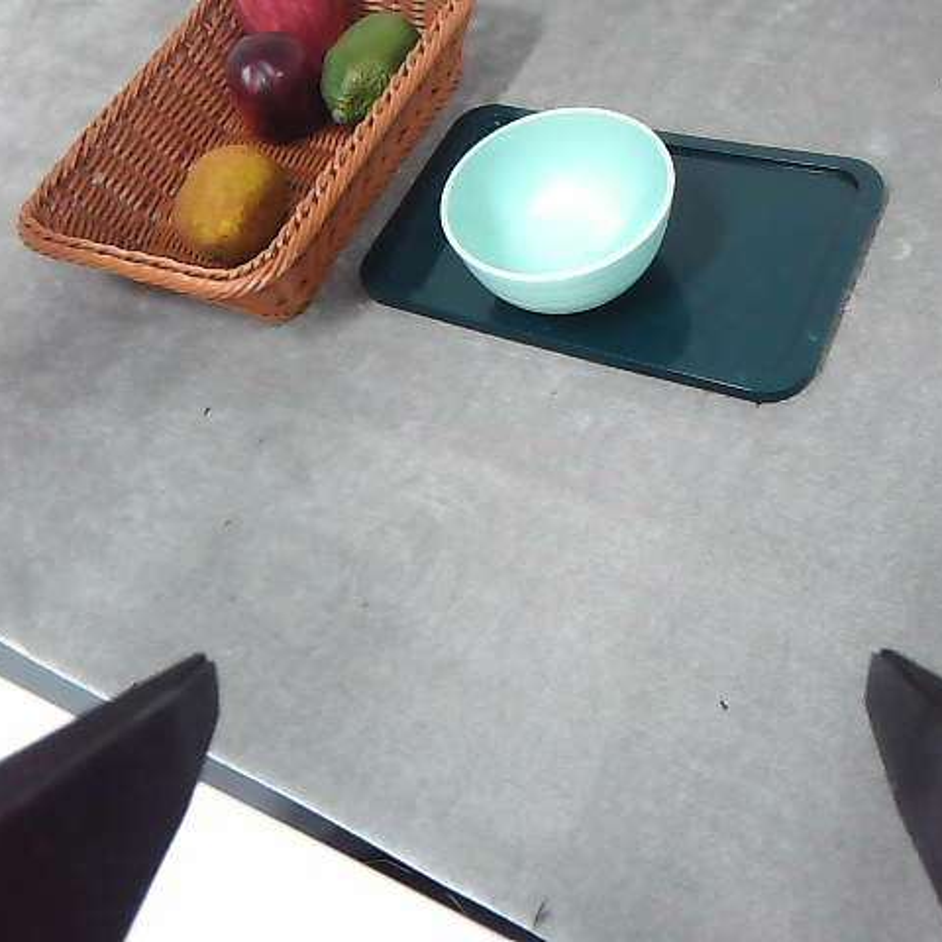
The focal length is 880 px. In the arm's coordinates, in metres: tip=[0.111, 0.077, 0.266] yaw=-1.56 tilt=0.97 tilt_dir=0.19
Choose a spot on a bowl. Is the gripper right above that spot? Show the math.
Bowl: at (554, 207)
Going straight down, the gripper lands at: (704, 914)
Offset right in the image ≈ -0.047 m
Offset up in the image ≈ 0.352 m
Image right, in the arm's axes = (cos(yaw), sin(yaw)) = (cos(-1.56), sin(-1.56)) = (0.011, -1.000)
Image up, in the arm's axes = (-sin(yaw), cos(yaw)) = (1.000, 0.011)
Move = offset right * image right + offset up * image up = -0.047 * (0.011, -1.000) + 0.352 * (1.000, 0.011) = (0.351, 0.051) m
Target = tip + move = (0.111, 0.077) + (0.351, 0.051) = (0.462, 0.128) m
Distance to move = sqrt(0.351^2 + 0.051^2) = 0.355 m
Lined up (within 0.02 m)? 0.355 >= 0.02, so no
